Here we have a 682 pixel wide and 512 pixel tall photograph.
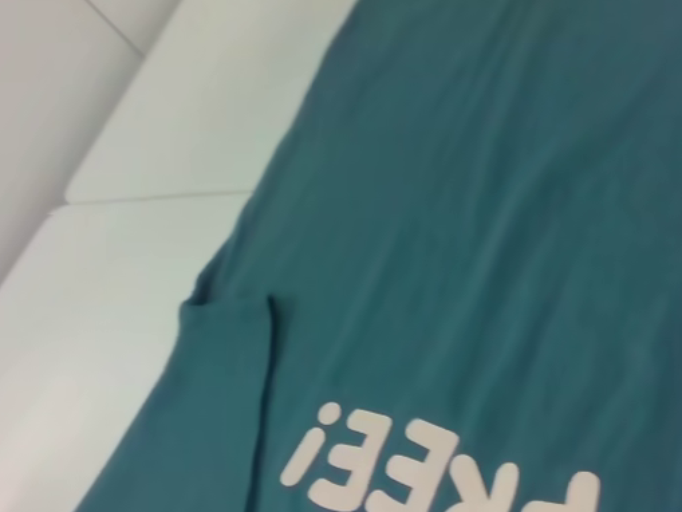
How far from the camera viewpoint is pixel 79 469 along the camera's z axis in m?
0.55

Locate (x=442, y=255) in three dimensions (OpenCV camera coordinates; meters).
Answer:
(0.057, 0.000, 0.457)

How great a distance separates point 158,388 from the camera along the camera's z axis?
1.736 feet

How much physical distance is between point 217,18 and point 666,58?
1.793ft

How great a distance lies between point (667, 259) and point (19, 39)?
705 millimetres

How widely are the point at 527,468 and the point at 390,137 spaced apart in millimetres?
268

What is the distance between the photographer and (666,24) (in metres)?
0.46

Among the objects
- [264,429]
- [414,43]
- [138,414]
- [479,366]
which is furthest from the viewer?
[414,43]

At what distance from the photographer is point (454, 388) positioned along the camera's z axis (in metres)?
0.40

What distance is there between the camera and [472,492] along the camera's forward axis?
36.1cm

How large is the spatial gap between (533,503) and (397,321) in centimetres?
13.7

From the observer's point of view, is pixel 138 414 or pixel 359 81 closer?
pixel 138 414

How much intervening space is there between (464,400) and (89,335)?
0.37 meters

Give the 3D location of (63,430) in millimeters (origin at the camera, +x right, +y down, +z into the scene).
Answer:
(-205, 129, 594)

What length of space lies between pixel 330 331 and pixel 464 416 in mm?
116

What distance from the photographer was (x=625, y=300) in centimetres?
37.1

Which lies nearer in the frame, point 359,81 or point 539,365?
point 539,365

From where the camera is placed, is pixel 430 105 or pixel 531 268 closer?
pixel 531 268

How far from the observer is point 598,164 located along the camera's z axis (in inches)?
16.86

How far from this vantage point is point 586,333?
1.223ft

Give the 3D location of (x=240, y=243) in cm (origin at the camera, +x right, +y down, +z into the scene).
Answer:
(-7.3, -0.9, 58.6)

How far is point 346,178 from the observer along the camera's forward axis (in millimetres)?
556

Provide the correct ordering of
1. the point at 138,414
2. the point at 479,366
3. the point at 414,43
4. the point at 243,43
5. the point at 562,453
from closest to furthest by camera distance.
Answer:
the point at 562,453, the point at 479,366, the point at 138,414, the point at 414,43, the point at 243,43
